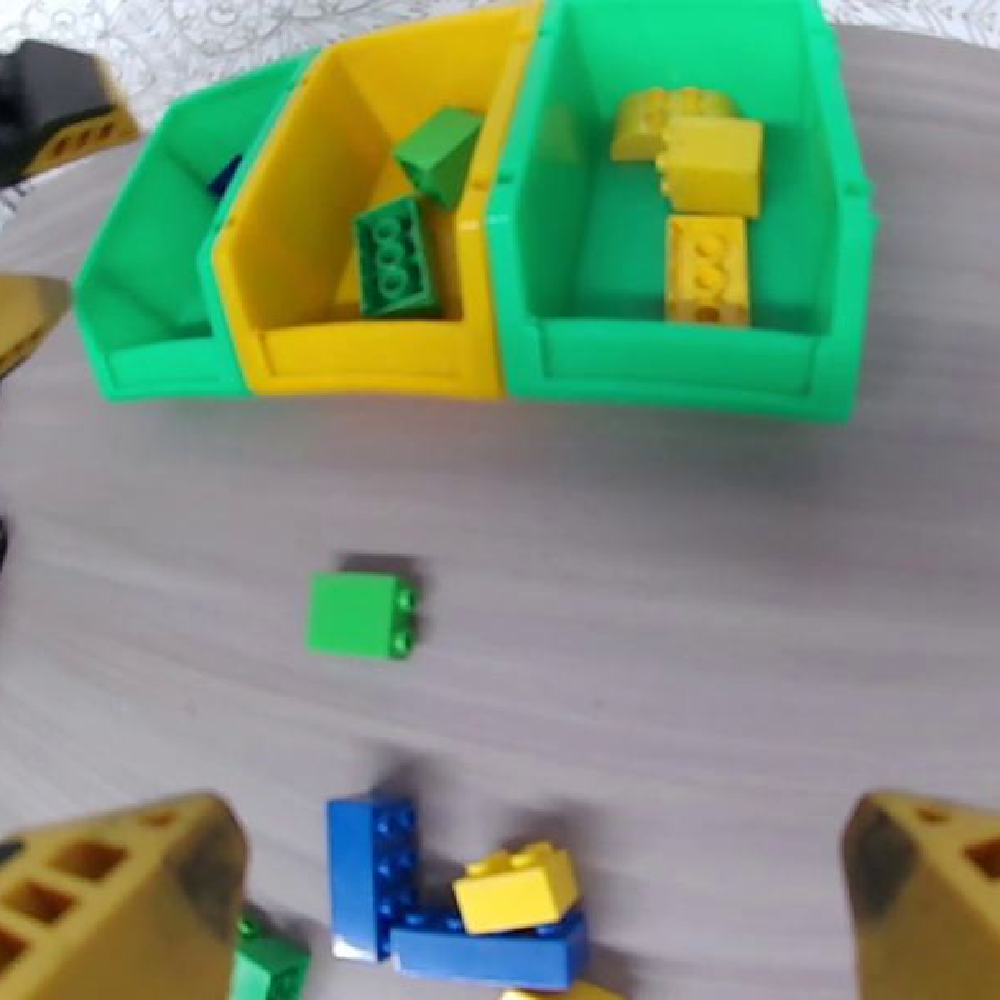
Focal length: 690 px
**Question:** Suppose a haze effect is added that grows stronger toward the bottom of the picture; which of the yellow brick at (517, 890) or the loose green brick at (361, 614) looks hazier?
**Answer:** the yellow brick

**Question:** Seen by the camera, which item is not farther right, the loose green brick at (361, 614) or the yellow brick at (517, 890)?
**Answer:** the loose green brick

**Question:** Which is nearer the right edge of the frame, the yellow brick at (517, 890) or the loose green brick at (361, 614)?
**Answer:** the yellow brick

**Question:** Turn the image a quarter turn counterclockwise. Which of the loose green brick at (361, 614) or the yellow brick at (517, 890) would then be further left?
**Answer:** the loose green brick

